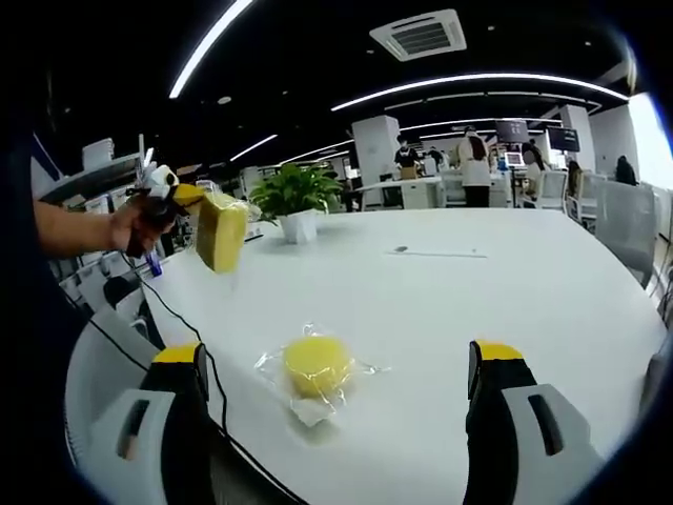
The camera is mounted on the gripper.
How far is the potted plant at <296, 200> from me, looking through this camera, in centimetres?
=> 82.3
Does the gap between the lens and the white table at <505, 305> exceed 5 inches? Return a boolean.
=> true
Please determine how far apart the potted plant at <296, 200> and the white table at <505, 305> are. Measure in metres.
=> 0.749
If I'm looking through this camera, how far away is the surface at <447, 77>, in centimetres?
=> 255.2
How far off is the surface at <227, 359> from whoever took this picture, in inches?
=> 11.8
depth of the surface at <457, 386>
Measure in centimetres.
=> 18.6
